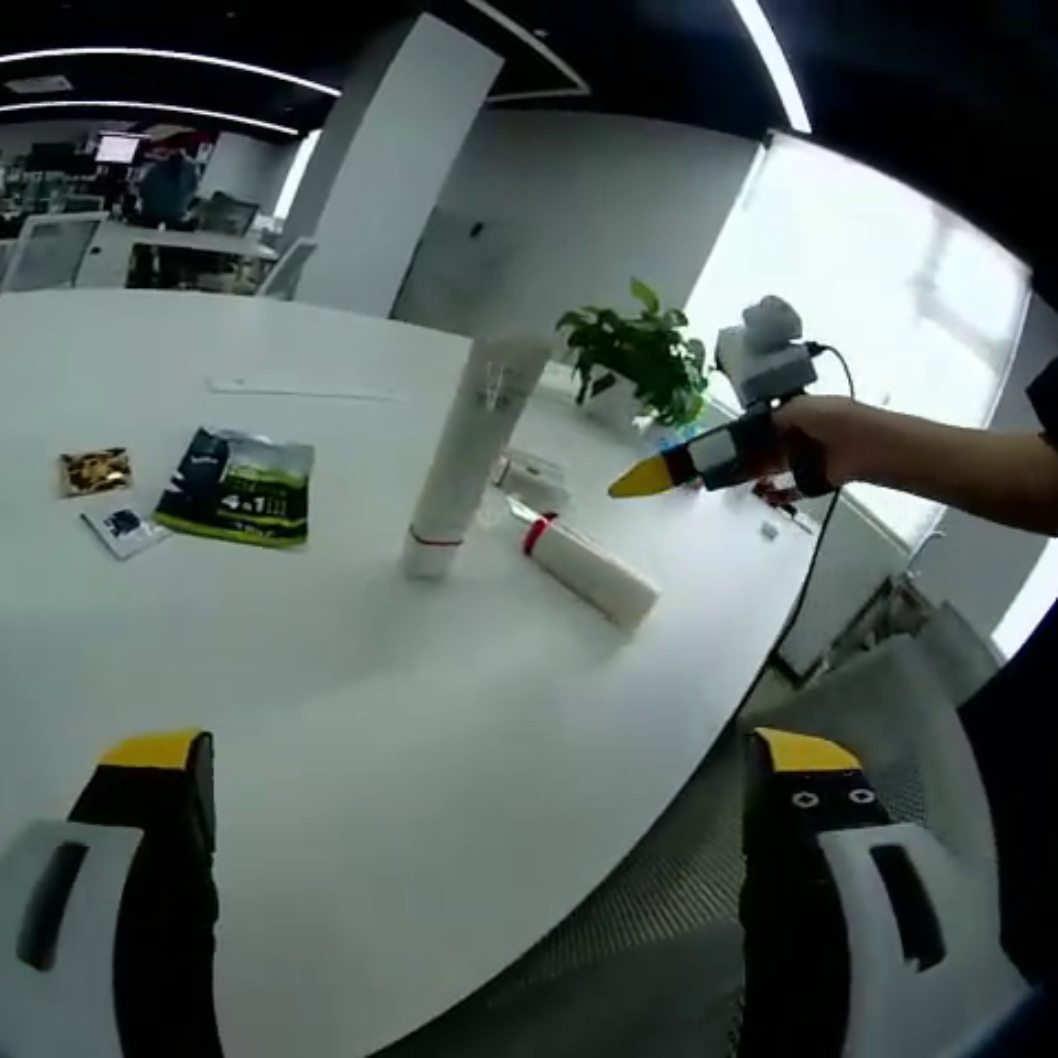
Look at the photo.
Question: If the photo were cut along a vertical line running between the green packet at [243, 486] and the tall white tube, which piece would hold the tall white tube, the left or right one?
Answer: Right.

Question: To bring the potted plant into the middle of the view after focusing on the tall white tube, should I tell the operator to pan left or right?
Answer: Right.

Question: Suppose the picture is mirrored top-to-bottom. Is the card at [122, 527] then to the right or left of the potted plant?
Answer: Left.

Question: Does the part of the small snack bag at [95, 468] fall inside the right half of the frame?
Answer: No.

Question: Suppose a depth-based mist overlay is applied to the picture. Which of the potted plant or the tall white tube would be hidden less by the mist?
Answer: The tall white tube.

